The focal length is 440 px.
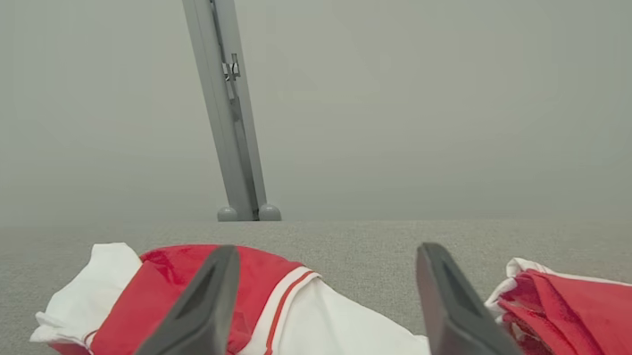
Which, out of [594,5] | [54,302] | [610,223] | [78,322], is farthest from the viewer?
[594,5]

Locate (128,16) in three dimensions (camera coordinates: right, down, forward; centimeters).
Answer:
(-27.9, -23.8, 67.9)

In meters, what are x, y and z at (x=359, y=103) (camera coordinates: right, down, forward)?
(0.065, -0.112, 0.685)

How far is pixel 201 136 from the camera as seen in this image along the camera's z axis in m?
0.744

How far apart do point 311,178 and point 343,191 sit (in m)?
0.057

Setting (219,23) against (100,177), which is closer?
(219,23)

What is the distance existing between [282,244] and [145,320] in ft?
0.599

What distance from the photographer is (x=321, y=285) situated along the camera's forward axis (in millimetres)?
341

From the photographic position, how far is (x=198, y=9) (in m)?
0.664

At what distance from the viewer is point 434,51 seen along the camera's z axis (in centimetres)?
63.8

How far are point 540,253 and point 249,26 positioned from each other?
499 millimetres

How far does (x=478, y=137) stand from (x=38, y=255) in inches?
23.52

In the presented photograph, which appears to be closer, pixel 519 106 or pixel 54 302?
pixel 54 302

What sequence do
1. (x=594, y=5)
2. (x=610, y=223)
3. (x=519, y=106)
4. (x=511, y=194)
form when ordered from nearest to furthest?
(x=610, y=223) < (x=594, y=5) < (x=519, y=106) < (x=511, y=194)

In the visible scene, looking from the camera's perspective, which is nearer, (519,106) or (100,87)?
(519,106)

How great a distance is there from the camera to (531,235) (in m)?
0.416

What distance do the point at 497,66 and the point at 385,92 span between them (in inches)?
6.32

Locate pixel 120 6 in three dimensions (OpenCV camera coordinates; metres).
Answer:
(-0.289, -0.250, 0.675)

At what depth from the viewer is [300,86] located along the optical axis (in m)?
0.691

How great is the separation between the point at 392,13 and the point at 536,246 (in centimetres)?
38.1

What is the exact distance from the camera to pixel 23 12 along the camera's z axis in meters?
0.700

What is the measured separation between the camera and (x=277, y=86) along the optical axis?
696mm

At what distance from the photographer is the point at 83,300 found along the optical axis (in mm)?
292
